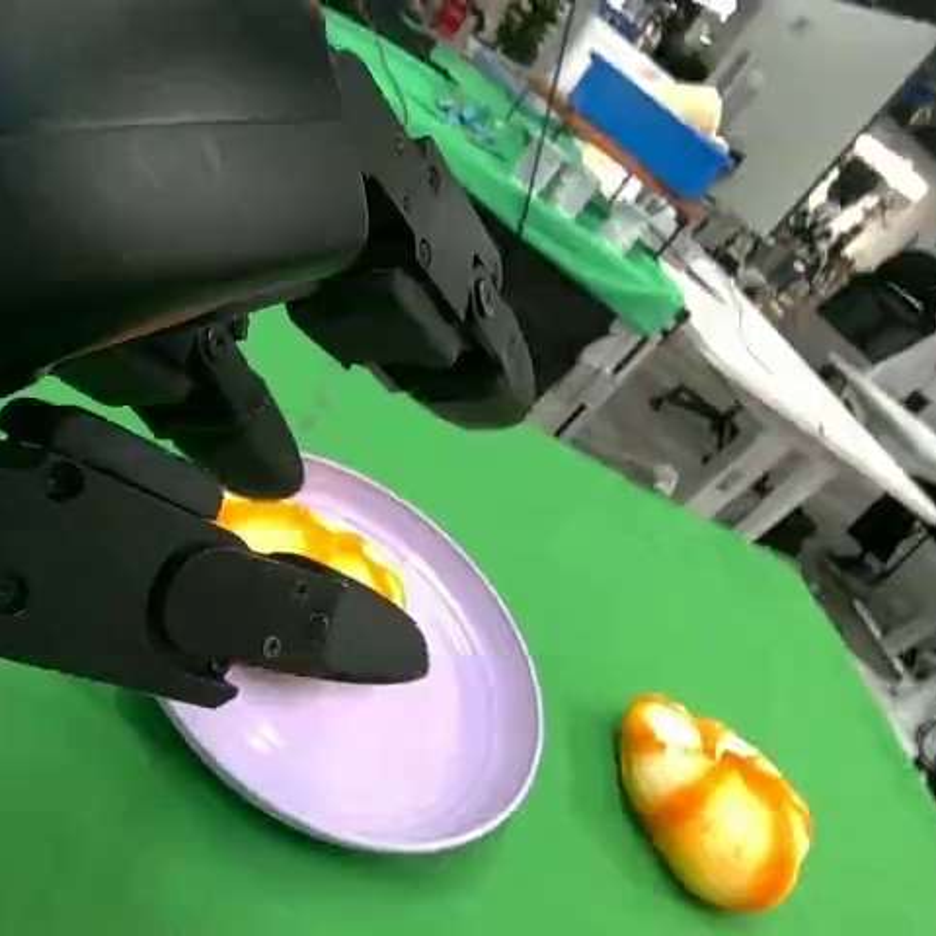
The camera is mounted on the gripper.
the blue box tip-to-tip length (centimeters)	23.4
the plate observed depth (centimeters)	31.1
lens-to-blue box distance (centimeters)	103.3
